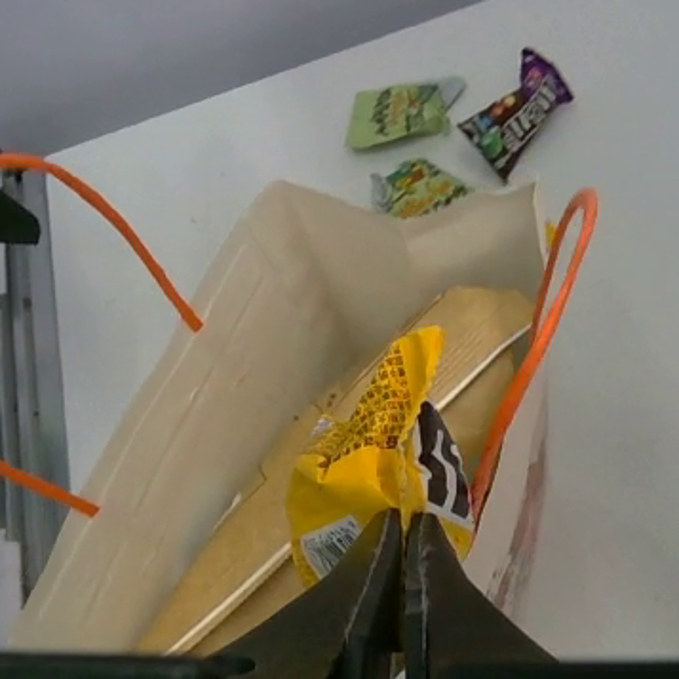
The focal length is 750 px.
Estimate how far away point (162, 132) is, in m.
0.73
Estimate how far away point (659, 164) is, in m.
0.61
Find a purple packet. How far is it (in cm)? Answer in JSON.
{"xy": [506, 124], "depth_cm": 61.8}
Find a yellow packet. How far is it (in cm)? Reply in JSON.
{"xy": [388, 457], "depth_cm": 15.2}
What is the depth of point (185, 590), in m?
0.28
